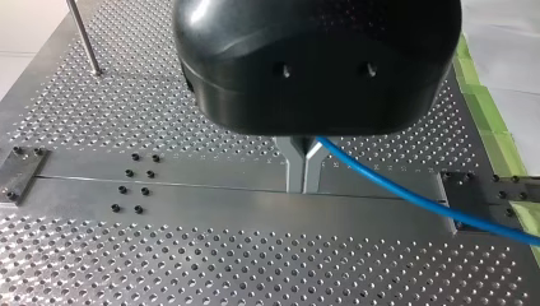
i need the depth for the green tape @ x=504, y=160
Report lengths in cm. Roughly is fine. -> Approximately 59 centimetres
